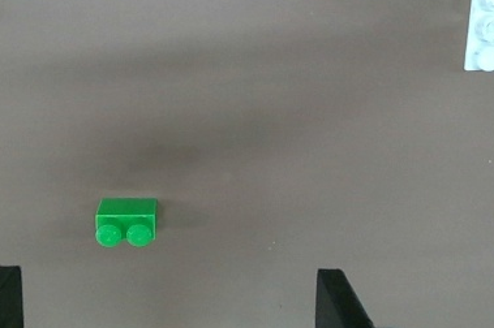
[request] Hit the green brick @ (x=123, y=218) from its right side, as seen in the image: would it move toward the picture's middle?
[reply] no
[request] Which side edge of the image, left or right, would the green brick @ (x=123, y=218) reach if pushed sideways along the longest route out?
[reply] right
